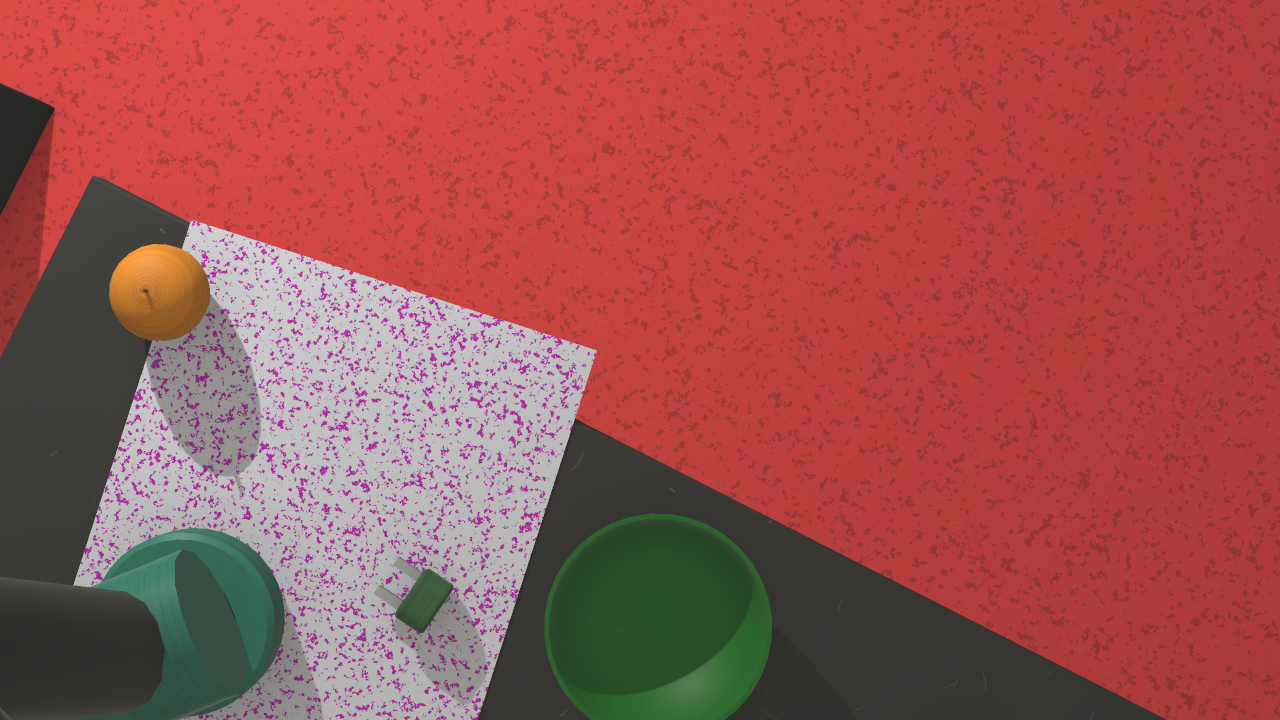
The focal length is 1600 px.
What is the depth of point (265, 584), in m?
1.011
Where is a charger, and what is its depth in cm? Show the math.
Pixel: (418, 597)
Edges: (396, 616), (428, 569)
Apparent size = √((428 − 396)² + (616 − 569)²) = 57 px
Actual size ≈ 3.6 cm
Distance from the camera = focal length × actual size / apparent size = 1600 × 3.6 / 57 = 101.1 cm
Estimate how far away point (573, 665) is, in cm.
101.5
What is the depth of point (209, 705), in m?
0.905
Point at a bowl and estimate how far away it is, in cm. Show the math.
Pixel: (658, 622)
Edges: (545, 617), (770, 617)
Apparent size = 770 − 545 = 225 px
Actual size ≈ 14.1 cm
Distance from the camera = focal length × actual size / apparent size = 1600 × 14.1 / 225 = 100.3 cm
